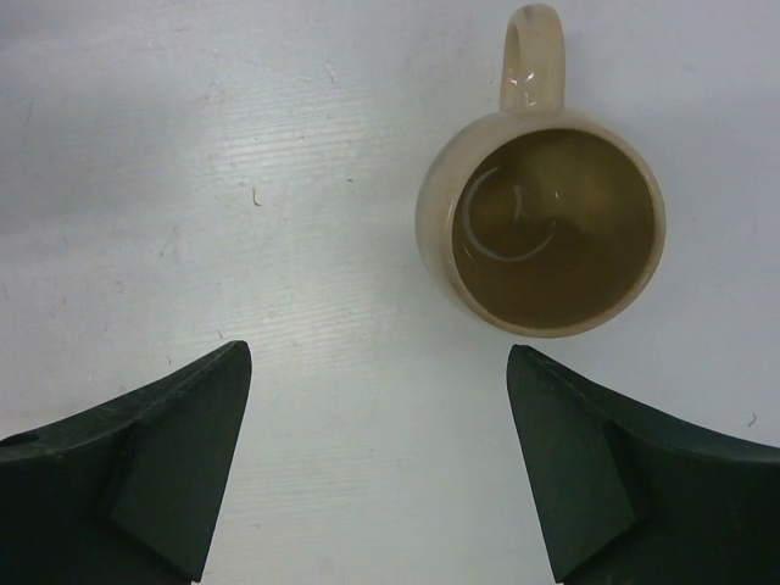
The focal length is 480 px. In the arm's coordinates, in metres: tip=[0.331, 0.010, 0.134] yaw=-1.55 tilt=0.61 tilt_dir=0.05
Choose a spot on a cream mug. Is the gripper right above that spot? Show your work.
Cream mug: at (540, 222)
Going straight down, the gripper lands at: (386, 263)
Gap right in the image ≈ 0.083 m
Gap up in the image ≈ 0.026 m
Image right, in the arm's axes = (cos(yaw), sin(yaw)) = (cos(-1.55), sin(-1.55)) = (0.021, -1.000)
Image up, in the arm's axes = (-sin(yaw), cos(yaw)) = (1.000, 0.021)
Move = gap right × image right + gap up × image up = 0.083 × (0.021, -1.000) + 0.026 × (1.000, 0.021) = (0.028, -0.082) m
New position = tip + move = (0.331, 0.010) + (0.028, -0.082) = (0.359, -0.072) m
Length of the move = √(0.028² + (-0.082)²) = 0.087 m
Lined up (within 0.02 m)? 0.087 ≥ 0.02, so no
